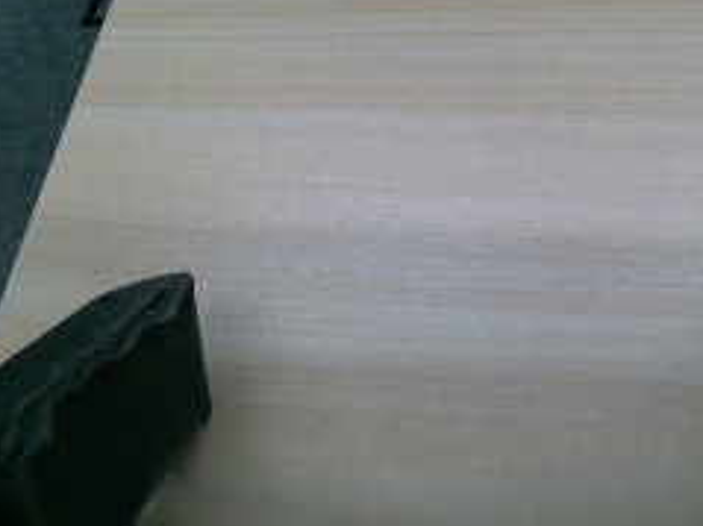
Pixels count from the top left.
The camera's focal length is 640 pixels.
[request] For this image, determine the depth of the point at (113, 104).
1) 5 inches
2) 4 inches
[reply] 1
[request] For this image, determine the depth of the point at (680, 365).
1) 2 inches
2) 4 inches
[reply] 2
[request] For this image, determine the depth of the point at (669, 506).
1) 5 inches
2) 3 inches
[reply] 2
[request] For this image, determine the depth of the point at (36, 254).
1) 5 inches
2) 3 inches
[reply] 1
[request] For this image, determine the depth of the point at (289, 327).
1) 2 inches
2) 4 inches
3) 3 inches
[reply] 2
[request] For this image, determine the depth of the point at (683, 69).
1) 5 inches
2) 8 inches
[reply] 1
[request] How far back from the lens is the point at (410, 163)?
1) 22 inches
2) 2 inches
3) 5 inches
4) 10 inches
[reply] 3
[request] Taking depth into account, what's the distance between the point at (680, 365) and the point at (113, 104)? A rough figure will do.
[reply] 5 inches
